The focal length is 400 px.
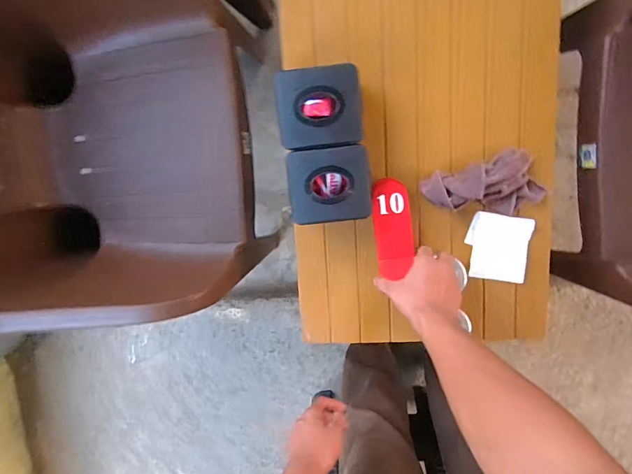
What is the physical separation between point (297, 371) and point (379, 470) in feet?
1.79

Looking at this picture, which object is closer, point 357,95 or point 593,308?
point 357,95

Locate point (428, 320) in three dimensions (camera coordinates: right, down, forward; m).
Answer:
(0.137, 0.102, 0.483)

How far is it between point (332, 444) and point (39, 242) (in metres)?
0.66

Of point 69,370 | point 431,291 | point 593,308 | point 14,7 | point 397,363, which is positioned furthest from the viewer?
point 69,370

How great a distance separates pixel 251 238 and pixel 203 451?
0.84m

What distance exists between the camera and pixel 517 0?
63.1cm

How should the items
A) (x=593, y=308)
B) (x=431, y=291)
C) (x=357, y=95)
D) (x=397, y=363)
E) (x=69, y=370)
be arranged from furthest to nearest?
(x=69, y=370)
(x=593, y=308)
(x=397, y=363)
(x=357, y=95)
(x=431, y=291)

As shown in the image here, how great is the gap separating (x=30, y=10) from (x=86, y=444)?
1.25m

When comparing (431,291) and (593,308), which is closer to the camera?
(431,291)

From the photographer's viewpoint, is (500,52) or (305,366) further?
(305,366)

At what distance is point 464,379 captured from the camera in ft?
1.25

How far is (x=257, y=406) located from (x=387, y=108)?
95.3 cm

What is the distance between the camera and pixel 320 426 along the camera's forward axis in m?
0.55

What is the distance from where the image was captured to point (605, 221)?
717 millimetres

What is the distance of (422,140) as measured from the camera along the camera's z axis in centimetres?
68.7

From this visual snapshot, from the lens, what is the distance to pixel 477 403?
351 millimetres

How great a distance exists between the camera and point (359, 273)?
730 millimetres

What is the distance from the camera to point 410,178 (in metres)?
0.69

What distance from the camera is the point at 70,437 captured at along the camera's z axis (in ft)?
4.22

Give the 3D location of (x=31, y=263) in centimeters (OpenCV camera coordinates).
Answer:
(-54.4, 5.0, 75.8)

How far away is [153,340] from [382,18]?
40.62 inches

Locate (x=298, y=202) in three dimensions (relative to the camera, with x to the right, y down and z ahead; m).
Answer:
(-0.027, -0.054, 0.620)
